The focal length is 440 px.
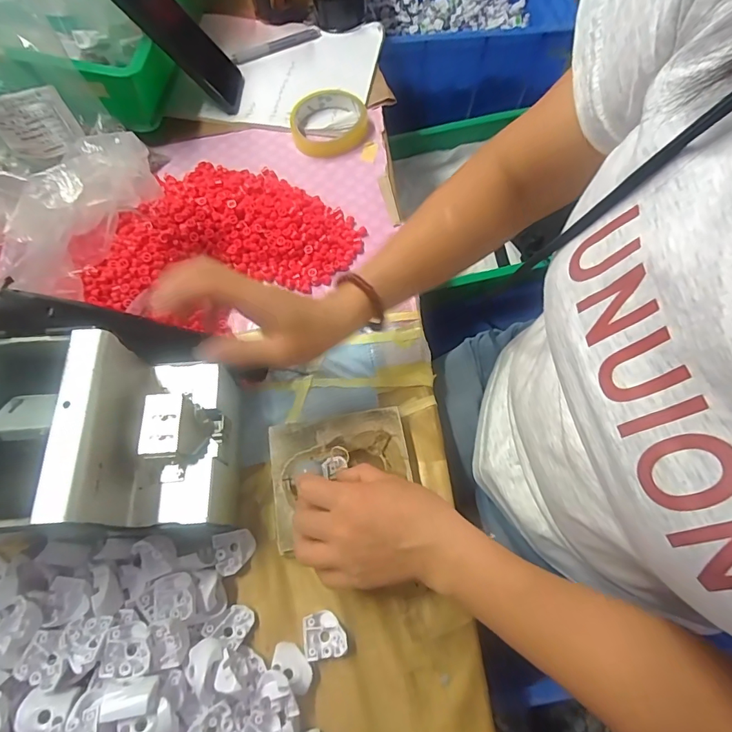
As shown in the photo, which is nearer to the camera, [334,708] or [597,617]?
[597,617]

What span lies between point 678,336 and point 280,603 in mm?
331

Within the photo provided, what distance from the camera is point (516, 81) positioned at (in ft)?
3.297

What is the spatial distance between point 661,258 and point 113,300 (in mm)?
455

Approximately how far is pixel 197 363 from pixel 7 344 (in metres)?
0.122

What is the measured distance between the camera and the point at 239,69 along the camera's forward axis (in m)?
0.610

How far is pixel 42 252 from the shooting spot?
35.4 cm

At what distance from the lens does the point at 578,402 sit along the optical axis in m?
0.226

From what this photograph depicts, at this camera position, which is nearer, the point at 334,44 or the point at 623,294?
the point at 623,294

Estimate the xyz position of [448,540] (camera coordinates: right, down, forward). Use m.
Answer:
(0.052, 0.111, 0.280)

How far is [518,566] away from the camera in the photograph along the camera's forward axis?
274 millimetres

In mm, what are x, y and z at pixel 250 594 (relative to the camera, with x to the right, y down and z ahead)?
(-93, 184, 355)

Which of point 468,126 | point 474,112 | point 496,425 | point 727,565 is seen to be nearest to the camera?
point 727,565

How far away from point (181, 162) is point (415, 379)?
1.344 feet

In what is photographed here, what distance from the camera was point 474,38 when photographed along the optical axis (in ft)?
2.928

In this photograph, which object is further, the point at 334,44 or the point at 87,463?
the point at 334,44

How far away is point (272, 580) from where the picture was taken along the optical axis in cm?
36.0

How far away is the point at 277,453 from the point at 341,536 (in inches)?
4.32

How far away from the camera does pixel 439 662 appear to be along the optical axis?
33.3 cm

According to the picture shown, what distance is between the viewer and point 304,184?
52.5 cm

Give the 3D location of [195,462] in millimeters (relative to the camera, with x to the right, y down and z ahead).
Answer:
(-124, 70, 322)

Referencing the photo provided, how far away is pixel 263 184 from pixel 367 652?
0.481 metres

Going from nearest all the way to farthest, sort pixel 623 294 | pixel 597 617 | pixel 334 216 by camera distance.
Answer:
pixel 623 294 < pixel 597 617 < pixel 334 216
